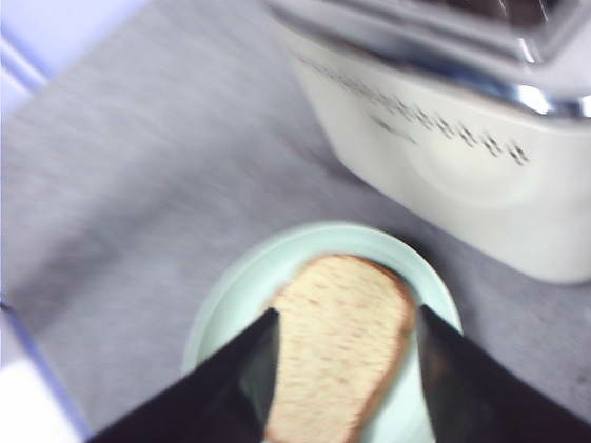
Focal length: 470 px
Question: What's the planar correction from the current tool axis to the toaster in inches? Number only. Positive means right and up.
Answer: (2.6, 1.8)

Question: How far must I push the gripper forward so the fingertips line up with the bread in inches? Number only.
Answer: 7.5

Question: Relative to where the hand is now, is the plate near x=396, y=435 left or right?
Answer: right

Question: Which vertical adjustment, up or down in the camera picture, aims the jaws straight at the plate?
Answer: down

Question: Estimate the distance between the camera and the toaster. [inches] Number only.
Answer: 8.2

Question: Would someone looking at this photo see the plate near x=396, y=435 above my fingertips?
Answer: no

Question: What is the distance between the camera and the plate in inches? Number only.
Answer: 12.2

